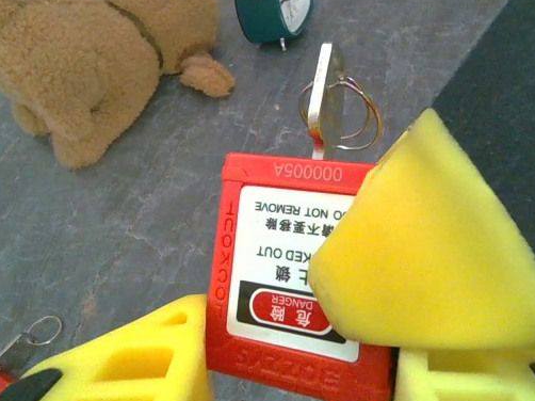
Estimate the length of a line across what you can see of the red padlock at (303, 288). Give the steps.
Physical size: about 4.5 cm
Opposite edges: (295, 392), (314, 160)
Size in pixels = sqrt((314 - 295)^2 + (392 - 160)^2) = 233 px
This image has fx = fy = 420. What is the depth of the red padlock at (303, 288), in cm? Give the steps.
Distance from the camera = focal length * physical size / size in pixels = 420 * 4.5 / 233 = 8.1 cm
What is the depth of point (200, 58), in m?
0.426
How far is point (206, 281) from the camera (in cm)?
30.6
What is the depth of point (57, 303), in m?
0.311
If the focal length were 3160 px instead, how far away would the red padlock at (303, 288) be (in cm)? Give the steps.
Distance from the camera = focal length * physical size / size in pixels = 3160 * 4.5 / 233 = 61.0 cm
